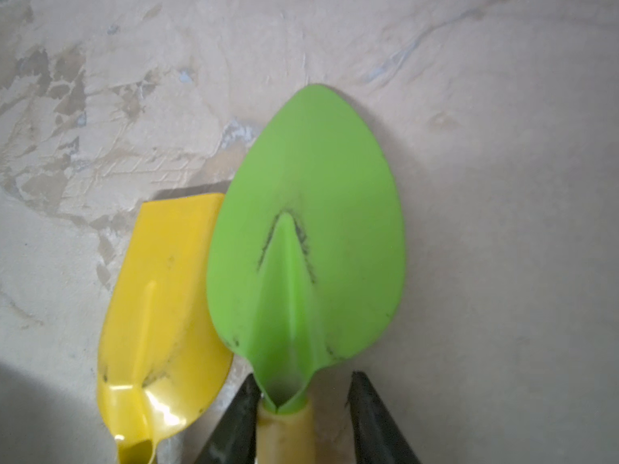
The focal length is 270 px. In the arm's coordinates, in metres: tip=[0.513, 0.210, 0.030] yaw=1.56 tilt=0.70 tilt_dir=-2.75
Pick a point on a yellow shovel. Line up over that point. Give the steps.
Yellow shovel: pixel (164, 358)
Where the gripper would land: (308, 394)
Error right in the picture: about -0.045 m
Error up in the picture: about 0.013 m
Picture right, in the arm's axes = (cos(yaw), sin(yaw)) = (cos(1.56), sin(1.56)) = (0.011, 1.000)
Picture up, in the arm's axes = (-sin(yaw), cos(yaw)) = (-1.000, 0.011)
Move = error right * picture right + error up * picture up = -0.045 * (0.011, 1.000) + 0.013 * (-1.000, 0.011) = (-0.013, -0.045) m
New position = tip + move = (0.513, 0.210) + (-0.013, -0.045) = (0.500, 0.165) m
Length of the move = sqrt((-0.013)^2 + (-0.045)^2) = 0.047 m
Lined up already (within 0.02 m)? 0.047 >= 0.02, so no
